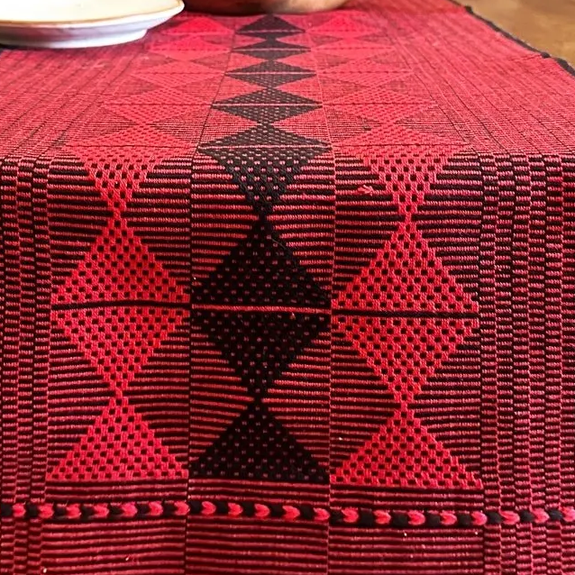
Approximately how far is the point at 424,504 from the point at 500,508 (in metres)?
0.04

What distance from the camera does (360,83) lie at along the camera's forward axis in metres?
0.72

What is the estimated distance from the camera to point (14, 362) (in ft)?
1.81

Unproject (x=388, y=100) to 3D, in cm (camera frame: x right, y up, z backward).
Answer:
(7, 12, -66)

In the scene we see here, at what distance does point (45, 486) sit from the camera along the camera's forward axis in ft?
1.84

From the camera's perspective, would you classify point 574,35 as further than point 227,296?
Yes

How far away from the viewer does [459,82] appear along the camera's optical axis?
715 mm

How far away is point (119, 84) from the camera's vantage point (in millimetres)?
707

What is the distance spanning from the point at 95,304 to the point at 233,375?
0.28 feet

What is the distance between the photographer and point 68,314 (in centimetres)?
55

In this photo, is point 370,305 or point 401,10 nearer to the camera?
point 370,305

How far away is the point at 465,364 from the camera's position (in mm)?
547

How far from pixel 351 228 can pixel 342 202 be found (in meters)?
0.01

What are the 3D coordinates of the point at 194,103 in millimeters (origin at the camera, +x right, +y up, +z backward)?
(-61, 121, -659)

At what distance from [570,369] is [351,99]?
24cm

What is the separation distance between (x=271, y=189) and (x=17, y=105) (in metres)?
0.21

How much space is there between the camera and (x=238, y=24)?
975mm

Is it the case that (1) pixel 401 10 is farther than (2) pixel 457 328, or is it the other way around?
(1) pixel 401 10

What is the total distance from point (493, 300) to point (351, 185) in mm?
100

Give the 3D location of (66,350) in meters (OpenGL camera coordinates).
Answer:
(-0.12, -0.03, -0.55)

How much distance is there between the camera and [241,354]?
0.55 meters
